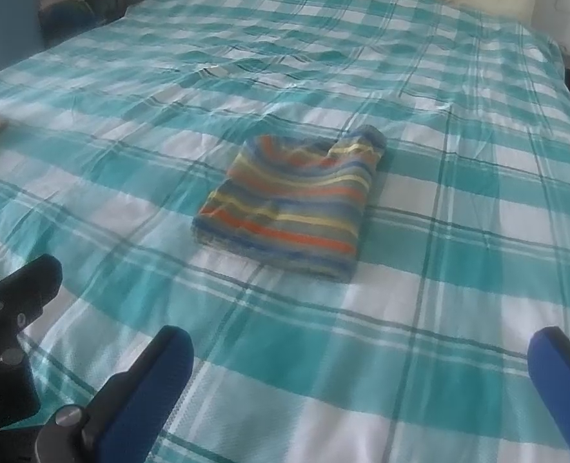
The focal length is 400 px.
In this picture, how far from the camera is the spot at 394,341 (inches)? Reply in plain English.
Answer:
The camera is 13.3 inches from the spot at 394,341.
20 inches: is the spot at 68,40 farther than that from the camera? Return a boolean.
Answer:
true
I want to know how far the spot at 345,168 is from the camera. I need it in inches. Reply in plain English.
Answer:
The depth is 20.5 inches.
Tell me the distance from the viewpoint to the spot at 122,52. I need it in inches. Reply in plain English.
Answer:
Estimated at 41.5 inches.
Depth of the spot at 278,142 from the viewer (inches)? Reply in plain English.
Answer:
Around 23.2 inches.
What is the depth value of the spot at 491,36 (inches)? Reply in plain English.
Answer:
Close to 46.5 inches.
If I'm looking through this camera, how far away is the spot at 282,265 (inches)? Reply in plain English.
Answer:
The camera is 16.3 inches from the spot at 282,265.
